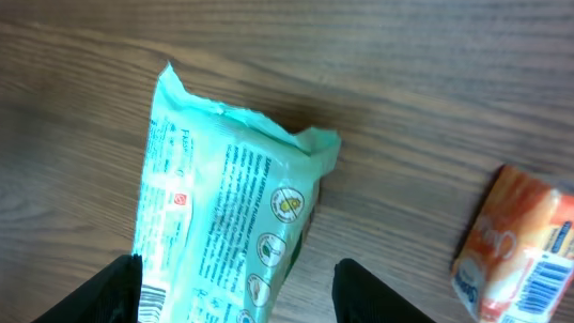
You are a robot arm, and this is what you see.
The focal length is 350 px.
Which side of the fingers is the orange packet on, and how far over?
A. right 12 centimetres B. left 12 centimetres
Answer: A
